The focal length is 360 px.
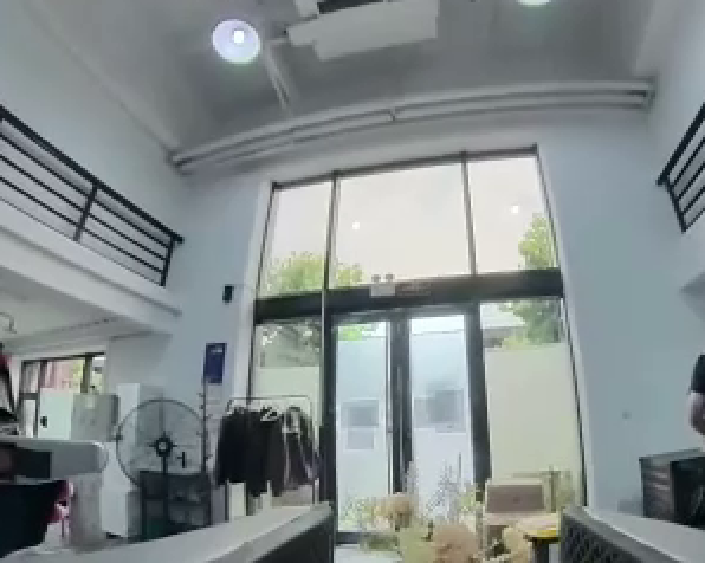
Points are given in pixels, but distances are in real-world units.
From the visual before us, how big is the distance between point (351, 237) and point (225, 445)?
2.536 metres

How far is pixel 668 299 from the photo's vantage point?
2.429m

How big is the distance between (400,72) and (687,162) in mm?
3466

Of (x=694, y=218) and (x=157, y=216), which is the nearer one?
(x=694, y=218)

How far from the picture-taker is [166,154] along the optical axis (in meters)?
4.705

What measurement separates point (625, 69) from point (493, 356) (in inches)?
141.55

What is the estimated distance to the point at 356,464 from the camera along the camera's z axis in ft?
10.350

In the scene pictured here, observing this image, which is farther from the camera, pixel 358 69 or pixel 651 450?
pixel 358 69

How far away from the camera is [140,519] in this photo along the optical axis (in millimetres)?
3044

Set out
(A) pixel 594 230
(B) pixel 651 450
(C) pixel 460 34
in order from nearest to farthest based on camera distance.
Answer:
(B) pixel 651 450
(A) pixel 594 230
(C) pixel 460 34

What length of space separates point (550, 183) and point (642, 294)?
4.918ft

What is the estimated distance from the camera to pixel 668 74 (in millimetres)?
2524

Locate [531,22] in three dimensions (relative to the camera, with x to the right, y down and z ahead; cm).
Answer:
(186.1, -311.3, 343.1)

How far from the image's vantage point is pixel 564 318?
116.62 inches

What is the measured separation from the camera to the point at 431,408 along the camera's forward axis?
3.120m

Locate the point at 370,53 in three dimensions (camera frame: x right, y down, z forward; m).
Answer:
(0.106, -2.801, 4.155)

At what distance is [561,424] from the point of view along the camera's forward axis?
2600 millimetres

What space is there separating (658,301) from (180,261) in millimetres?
5308

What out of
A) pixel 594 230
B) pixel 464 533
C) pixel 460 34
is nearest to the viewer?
pixel 464 533

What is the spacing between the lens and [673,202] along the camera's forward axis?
265.8 centimetres

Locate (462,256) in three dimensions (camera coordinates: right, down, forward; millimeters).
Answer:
(1126, -278, 3603)

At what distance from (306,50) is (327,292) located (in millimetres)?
2947

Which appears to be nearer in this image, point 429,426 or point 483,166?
point 429,426
